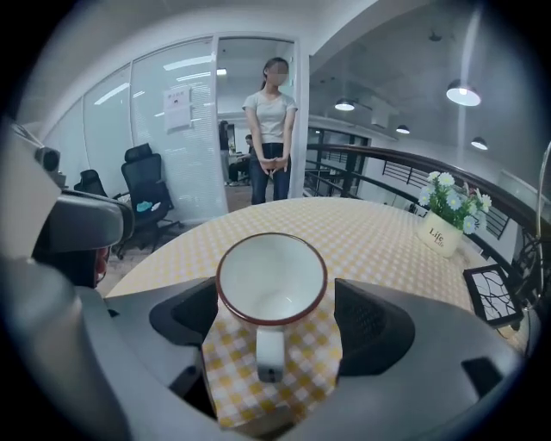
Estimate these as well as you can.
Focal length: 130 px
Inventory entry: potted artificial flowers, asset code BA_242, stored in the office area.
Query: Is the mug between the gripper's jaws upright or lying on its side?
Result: It is upright.
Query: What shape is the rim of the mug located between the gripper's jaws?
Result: The rim of the mug is circular.
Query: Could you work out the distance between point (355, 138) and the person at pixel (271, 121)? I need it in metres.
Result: 5.277
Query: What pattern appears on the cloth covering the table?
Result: The cloth has a yellow and white checked pattern.
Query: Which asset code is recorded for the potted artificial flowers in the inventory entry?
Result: BA_242
